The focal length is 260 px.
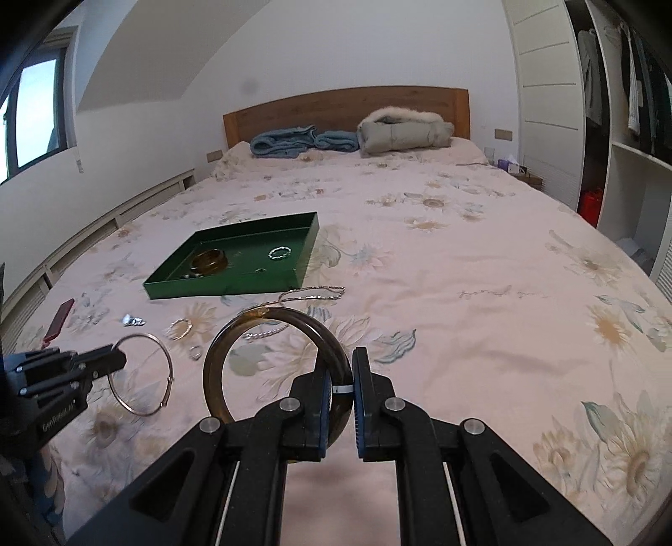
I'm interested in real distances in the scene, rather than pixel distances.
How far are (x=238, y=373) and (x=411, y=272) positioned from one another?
0.832 ft

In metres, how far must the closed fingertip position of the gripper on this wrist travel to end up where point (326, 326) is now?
0.160

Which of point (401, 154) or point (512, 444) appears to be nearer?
point (512, 444)

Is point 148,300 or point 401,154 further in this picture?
point 401,154

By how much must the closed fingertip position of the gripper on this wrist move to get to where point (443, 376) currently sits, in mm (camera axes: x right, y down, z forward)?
(91, 45, 84)

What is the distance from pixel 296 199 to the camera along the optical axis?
2.406ft

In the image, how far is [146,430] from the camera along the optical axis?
0.579ft

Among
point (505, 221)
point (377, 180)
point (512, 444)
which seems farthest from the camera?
point (377, 180)

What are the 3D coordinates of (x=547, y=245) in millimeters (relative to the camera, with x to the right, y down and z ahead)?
(392, -79, 377)

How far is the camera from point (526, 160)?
1470 millimetres

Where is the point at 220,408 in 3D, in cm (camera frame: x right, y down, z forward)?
(-6.2, 6.2, 11.1)

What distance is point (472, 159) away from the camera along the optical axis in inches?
44.23

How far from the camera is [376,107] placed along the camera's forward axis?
4.839 ft

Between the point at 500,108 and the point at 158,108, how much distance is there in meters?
2.646

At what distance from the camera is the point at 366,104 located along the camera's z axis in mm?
1471

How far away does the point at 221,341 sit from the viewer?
119 millimetres

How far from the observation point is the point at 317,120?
61.71 inches

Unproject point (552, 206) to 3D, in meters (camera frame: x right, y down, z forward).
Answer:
(0.626, -0.239, 0.557)

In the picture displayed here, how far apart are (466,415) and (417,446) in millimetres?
162

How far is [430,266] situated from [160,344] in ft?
1.292

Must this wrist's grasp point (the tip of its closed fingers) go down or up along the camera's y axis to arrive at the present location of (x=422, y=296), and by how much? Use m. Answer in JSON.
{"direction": "up", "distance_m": 0.025}

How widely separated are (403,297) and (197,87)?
241.2 centimetres

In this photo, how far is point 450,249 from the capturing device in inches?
15.33

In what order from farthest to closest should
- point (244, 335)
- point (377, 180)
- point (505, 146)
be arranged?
point (505, 146)
point (377, 180)
point (244, 335)

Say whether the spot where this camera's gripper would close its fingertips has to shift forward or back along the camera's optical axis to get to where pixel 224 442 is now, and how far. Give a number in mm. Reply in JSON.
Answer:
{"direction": "back", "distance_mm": 70}

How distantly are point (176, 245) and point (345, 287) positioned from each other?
0.521 m

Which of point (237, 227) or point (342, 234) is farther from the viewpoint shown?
point (237, 227)
